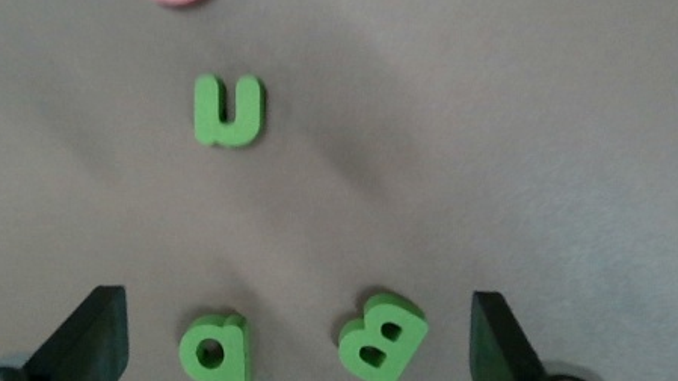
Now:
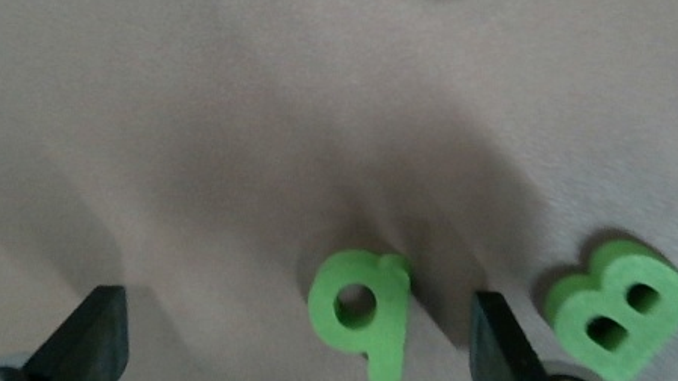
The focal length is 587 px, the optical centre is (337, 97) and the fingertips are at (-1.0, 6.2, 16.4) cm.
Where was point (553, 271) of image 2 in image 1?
[341, 316]
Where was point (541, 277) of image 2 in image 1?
[334, 321]
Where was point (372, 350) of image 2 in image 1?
out of view
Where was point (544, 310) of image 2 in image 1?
[337, 343]
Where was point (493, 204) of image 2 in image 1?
[296, 276]
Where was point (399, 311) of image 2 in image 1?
[239, 354]
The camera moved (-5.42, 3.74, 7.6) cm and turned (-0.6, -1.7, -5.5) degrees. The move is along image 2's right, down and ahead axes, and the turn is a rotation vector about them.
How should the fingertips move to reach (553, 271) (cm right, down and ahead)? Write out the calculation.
In image 1: (341, 316)
Lens distortion: small
Corrected for the turn = (341, 316) rotated by (0.6, 1.7, 5.5) degrees = (338, 309)
Shift in x = 338 - 553 = -215 px
Pixels from centre = 338 - 337 = 1 px
Depth = (focal length × move right - pixels from centre × move ahead) / shift = (587 × (-5.42) - 1 × 7.6) / (-215) = (-3181.54 - 7.6) / (-215) = -3189.14 / (-215) = 14.8 cm
Right of the camera = (x - centre x) × depth / focal length = (553 - 337) × 14.8 / 587 = 5.4 cm
Down from the camera = (y - centre y) × depth / focal length = (271 - 97) × 14.8 / 587 = 4.4 cm
Offset = (right, down, depth) - fingertips = (5.4, 4.4, 14.8) - (-1.0, 6.2, 16.4) = (6.4, -1.8, -1.6) cm
Would the fingertips close on that exact spot? no
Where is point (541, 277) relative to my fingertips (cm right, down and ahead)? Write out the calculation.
In image 1: (334, 321)
Lens distortion: small
Corrected for the turn = (334, 321) rotated by (0.6, 1.7, 5.5) degrees = (330, 313)
Shift in x = 330 - 541 = -211 px
Pixels from centre = 330 - 337 = -7 px
Depth = (focal length × move right - pixels from centre × move ahead) / shift = (587 × (-5.42) - (-7) × 7.6) / (-211) = (-3181.54 - (-53.2)) / (-211) = -3128.34 / (-211) = 14.8 cm
Right of the camera = (x - centre x) × depth / focal length = (541 - 337) × 14.8 / 587 = 5.1 cm
Down from the camera = (y - centre y) × depth / focal length = (277 - 97) × 14.8 / 587 = 4.5 cm
Offset = (right, down, depth) - fingertips = (5.1, 4.5, 14.8) - (-1.0, 6.2, 16.4) = (6.1, -1.7, -1.6) cm
Would the fingertips close on that exact spot? no
